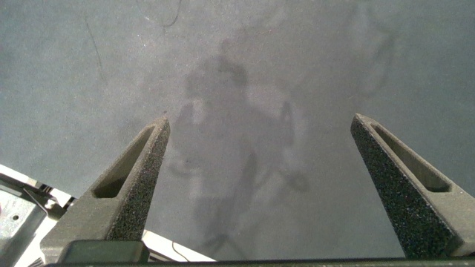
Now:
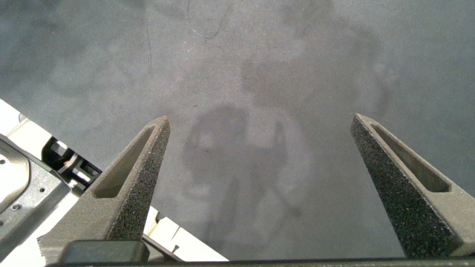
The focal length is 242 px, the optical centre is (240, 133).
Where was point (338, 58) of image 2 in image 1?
[332, 33]
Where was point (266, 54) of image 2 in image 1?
[241, 38]
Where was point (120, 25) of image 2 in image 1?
[51, 22]
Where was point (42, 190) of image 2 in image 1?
[16, 217]
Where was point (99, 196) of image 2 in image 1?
on the gripper
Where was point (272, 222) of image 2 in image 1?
[271, 225]
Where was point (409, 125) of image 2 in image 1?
[418, 103]
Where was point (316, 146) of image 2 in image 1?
[312, 140]
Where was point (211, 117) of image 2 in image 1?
[187, 122]
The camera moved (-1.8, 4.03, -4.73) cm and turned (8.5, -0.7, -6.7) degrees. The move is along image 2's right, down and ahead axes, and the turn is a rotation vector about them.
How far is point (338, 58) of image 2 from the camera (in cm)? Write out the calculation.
Same point in image 1: (332, 33)
Lens distortion: small
Without the rotation = (332, 33) rotated by (-8.5, 0.7, 6.7) degrees = (340, 83)
Disparity in y = 83 - 58 = 25 px
Pixels from centre = 83 - 133 = -50 px
Depth = (focal length · move down - pixels from centre · move ahead) / disparity = (242 · 4.03 - (-50) · (-4.73)) / 25 = (975.26 - 236.5) / 25 = 738.76 / 25 = 29.6 cm
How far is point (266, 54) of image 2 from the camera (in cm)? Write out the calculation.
Same point in image 1: (241, 38)
Lens distortion: small
Without the rotation = (241, 38) rotated by (-8.5, 0.7, 6.7) degrees = (252, 78)
Disparity in y = 78 - 54 = 24 px
Pixels from centre = 78 - 133 = -55 px
Depth = (focal length · move down - pixels from centre · move ahead) / disparity = (242 · 4.03 - (-55) · (-4.73)) / 24 = (975.26 - 260.15) / 24 = 715.11 / 24 = 29.8 cm
